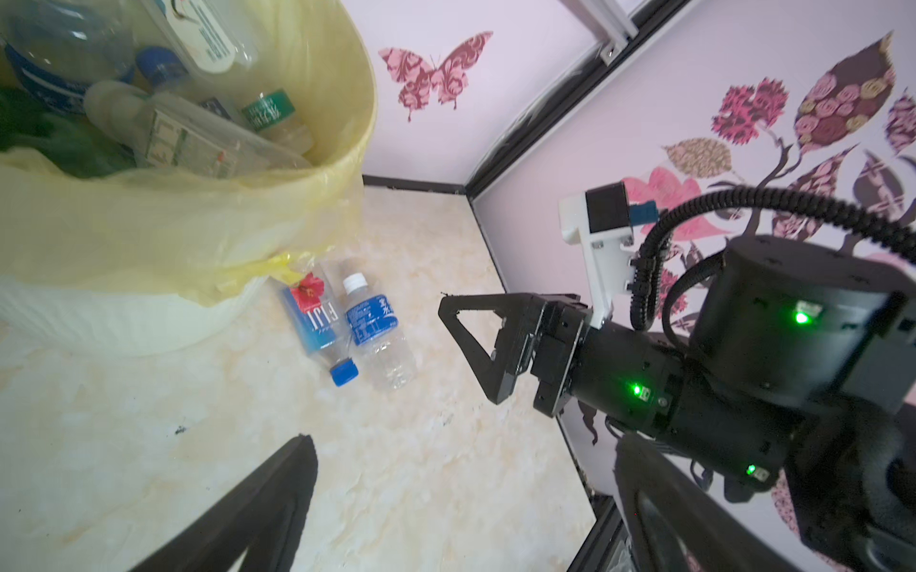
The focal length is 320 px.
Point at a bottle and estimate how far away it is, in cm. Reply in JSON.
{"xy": [383, 350], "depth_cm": 48.1}
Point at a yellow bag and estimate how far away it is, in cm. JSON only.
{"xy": [141, 231], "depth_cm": 11.7}
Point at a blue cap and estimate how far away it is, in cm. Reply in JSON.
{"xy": [160, 66], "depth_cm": 26.1}
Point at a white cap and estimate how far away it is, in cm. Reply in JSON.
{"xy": [354, 280], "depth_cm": 45.4}
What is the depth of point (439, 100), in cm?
57.0
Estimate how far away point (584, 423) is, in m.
0.707
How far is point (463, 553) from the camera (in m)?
0.441
